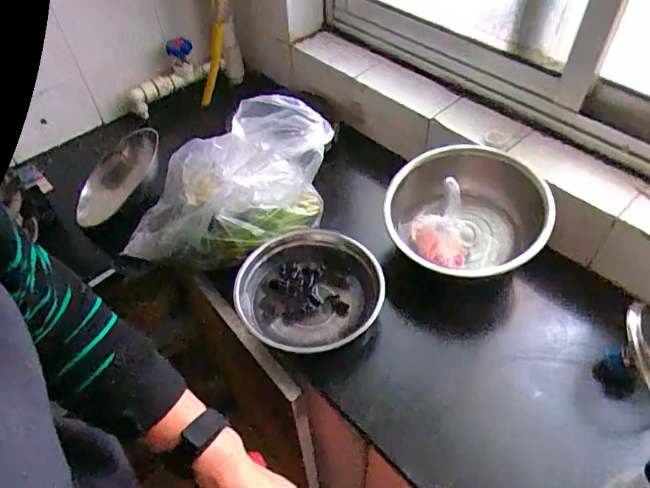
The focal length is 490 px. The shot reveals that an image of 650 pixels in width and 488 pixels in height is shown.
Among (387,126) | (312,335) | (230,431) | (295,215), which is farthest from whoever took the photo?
(387,126)

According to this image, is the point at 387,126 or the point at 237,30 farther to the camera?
the point at 237,30

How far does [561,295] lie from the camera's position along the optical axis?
86.6 centimetres

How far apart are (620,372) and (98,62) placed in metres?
1.13

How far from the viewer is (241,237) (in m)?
0.80

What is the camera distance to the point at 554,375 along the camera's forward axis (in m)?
0.74

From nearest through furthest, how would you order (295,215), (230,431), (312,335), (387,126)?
(230,431) < (312,335) < (295,215) < (387,126)

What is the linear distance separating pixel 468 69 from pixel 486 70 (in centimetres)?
3.9

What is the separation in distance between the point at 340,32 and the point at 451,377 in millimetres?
799

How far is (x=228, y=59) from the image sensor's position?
123.8 cm

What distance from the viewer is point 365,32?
3.532ft

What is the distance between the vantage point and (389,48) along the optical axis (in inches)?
41.53

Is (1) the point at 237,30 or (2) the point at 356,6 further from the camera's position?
(1) the point at 237,30

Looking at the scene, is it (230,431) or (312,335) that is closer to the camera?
(230,431)

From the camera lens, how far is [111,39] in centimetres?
102.9

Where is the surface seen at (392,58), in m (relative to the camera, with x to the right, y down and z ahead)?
(0.145, -0.400, 1.055)

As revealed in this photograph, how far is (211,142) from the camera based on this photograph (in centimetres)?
68.3

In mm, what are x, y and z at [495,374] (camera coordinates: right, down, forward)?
(275, 211, 790)

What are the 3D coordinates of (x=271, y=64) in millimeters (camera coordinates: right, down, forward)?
(-132, -445, 1211)

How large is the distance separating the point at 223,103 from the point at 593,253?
3.150 ft

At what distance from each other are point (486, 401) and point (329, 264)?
13.36 inches

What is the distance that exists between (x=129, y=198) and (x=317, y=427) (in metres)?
0.55

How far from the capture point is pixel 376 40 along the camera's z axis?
106.4 centimetres
